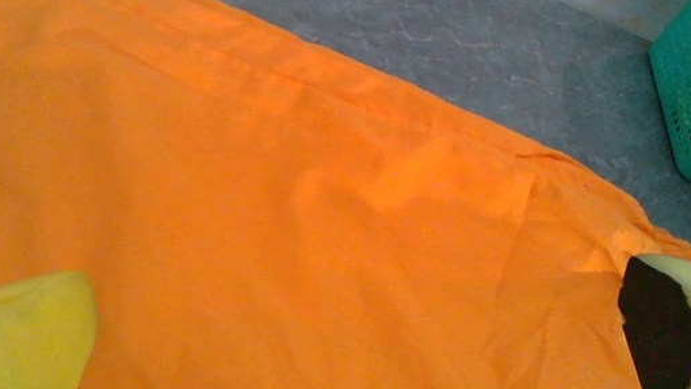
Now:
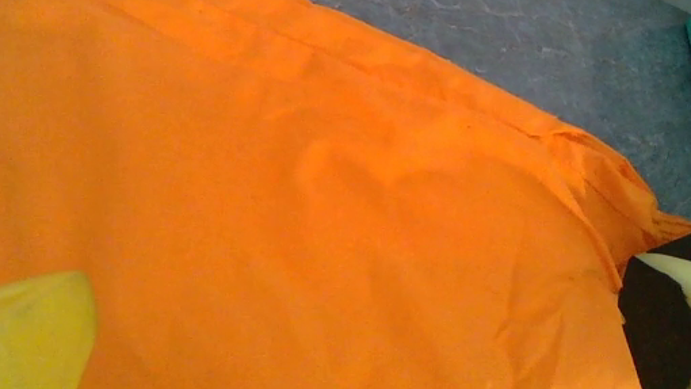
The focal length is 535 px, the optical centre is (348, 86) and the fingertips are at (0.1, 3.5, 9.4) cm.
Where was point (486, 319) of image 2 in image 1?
[473, 334]
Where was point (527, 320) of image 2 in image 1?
[512, 334]
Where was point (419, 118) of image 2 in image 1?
[406, 146]
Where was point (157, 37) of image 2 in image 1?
[160, 76]
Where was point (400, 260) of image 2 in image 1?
[390, 280]
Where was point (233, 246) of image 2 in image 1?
[233, 270]
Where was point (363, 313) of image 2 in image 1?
[356, 330]
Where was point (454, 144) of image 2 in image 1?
[441, 168]
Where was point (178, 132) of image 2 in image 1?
[180, 164]
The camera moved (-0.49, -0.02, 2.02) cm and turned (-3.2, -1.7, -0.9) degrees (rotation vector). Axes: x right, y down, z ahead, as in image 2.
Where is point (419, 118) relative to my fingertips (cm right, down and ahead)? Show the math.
Same point in image 1: (406, 146)
Lens distortion: too large to triangulate
Estimated depth ≈ 34.8 cm
Right of the camera = (x − centre x) × depth / focal length = (419 − 348) × 34.8 / 535 = 4.6 cm
Down from the camera = (y − centre y) × depth / focal length = (118 − 86) × 34.8 / 535 = 2.1 cm
Offset = (right, down, depth) − fingertips = (4.6, 2.1, 34.8) − (0.1, 3.5, 9.4) = (4.5, -1.4, 25.4) cm
Would the fingertips close on that exact spot? no
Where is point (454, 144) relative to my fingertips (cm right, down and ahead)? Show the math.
Same point in image 1: (441, 168)
Lens distortion: small
Without the rotation = (441, 168) rotated by (3.2, 1.7, 0.9) degrees = (456, 140)
Shift in y = 140 − 144 = -4 px, too small to triangulate
Estimated depth ≈ 35.1 cm
Right of the camera = (x − centre x) × depth / focal length = (454 − 348) × 35.1 / 535 = 7.0 cm
Down from the camera = (y − centre y) × depth / focal length = (144 − 86) × 35.1 / 535 = 3.8 cm
Offset = (right, down, depth) − fingertips = (7.0, 3.8, 35.1) − (0.1, 3.5, 9.4) = (6.9, 0.3, 25.7) cm
Would the fingertips close on that exact spot? no
